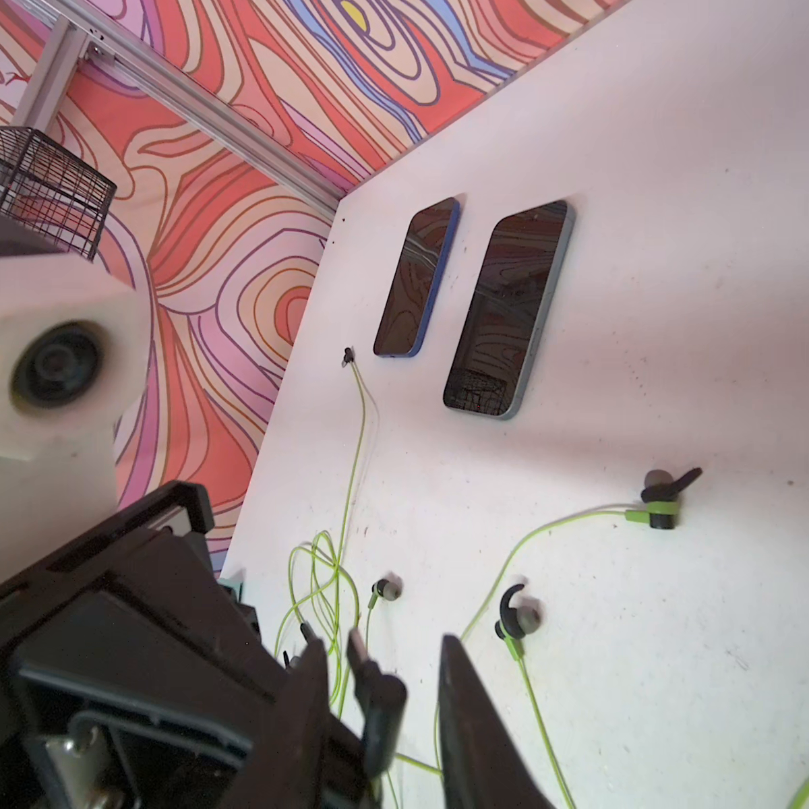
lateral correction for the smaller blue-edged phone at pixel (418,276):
Right.
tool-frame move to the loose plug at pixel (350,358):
Left by 4 centimetres, down by 10 centimetres, forward by 42 centimetres.
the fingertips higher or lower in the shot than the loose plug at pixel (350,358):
Lower.
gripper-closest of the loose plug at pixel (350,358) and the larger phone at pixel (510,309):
The larger phone.
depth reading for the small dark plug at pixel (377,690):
9 centimetres.
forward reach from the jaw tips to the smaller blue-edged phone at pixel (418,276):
39 centimetres.
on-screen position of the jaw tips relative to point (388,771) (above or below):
Above.
